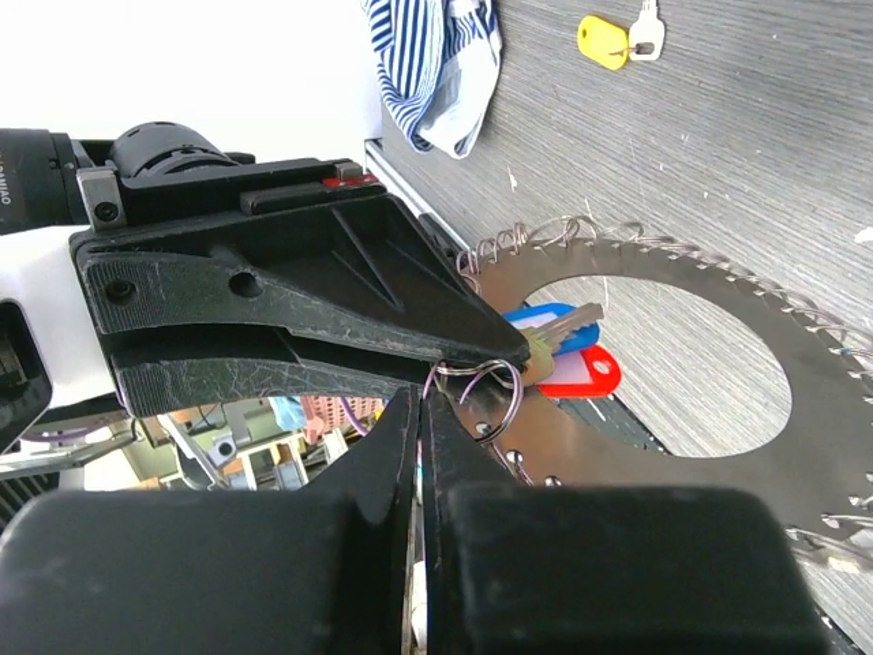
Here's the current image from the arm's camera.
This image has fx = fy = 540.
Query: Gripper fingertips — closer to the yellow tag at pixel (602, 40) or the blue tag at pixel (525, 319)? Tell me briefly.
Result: Looks like the blue tag.
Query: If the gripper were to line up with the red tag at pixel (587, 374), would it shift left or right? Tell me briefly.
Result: My answer: right.
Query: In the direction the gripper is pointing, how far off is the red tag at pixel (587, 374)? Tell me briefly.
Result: Close to 1.7 cm.
